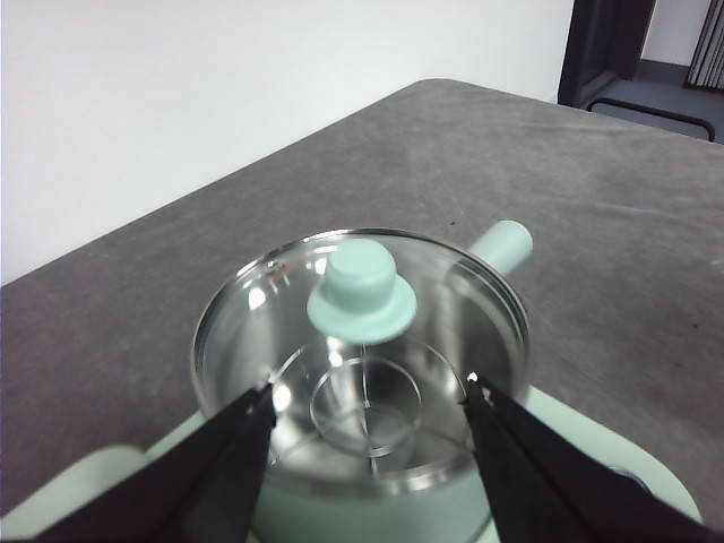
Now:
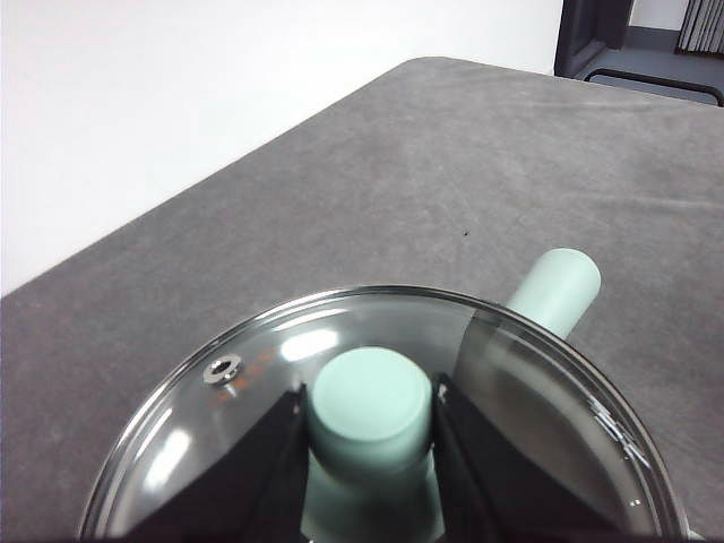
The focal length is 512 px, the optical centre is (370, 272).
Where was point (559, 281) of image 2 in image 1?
[500, 239]
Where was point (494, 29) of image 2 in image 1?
[500, 57]
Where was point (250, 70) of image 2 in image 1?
[285, 81]
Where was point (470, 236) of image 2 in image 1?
[455, 225]
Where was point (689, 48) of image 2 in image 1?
[697, 83]
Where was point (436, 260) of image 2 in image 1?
hidden
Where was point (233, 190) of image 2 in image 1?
[264, 178]
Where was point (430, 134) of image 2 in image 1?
[432, 143]
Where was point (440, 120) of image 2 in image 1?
[442, 132]
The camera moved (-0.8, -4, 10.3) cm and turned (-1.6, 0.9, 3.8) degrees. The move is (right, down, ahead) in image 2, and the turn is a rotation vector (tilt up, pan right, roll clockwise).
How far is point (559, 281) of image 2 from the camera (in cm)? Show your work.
Match in image 1: (500, 239)
Lens distortion: small
Without the rotation = (500, 239) rotated by (1.6, -0.9, -3.8) degrees = (489, 217)
Disparity in x = 489 - 559 = -70 px
Pixels from centre = 489 - 370 = 119 px
Depth = (focal length * move right - pixels from centre * move ahead) / disparity = (512 * (-0.8) - 119 * 10.3) / (-70) = (-409.6 - 1225.7) / (-70) = -1635.3 / (-70) = 23.4 cm
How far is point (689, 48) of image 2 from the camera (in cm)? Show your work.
Match in image 1: (697, 83)
Lens distortion: small
Without the rotation = (697, 83) rotated by (1.6, -0.9, -3.8) degrees = (676, 47)
Disparity in x = 676 - 689 = -13 px
Pixels from centre = 676 - 370 = 306 px
Depth = (focal length * move right - pixels from centre * move ahead) / disparity = (512 * (-0.8) - 306 * 10.3) / (-13) = (-409.6 - 3151.8) / (-13) = -3561.4 / (-13) = 274.0 cm
